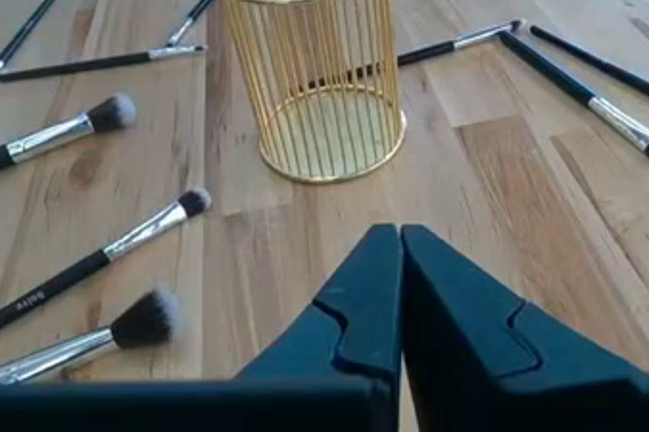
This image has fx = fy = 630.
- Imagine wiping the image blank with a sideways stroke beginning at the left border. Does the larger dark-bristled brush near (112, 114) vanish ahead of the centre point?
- Yes
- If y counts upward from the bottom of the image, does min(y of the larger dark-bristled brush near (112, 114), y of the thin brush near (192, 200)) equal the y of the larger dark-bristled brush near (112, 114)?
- No
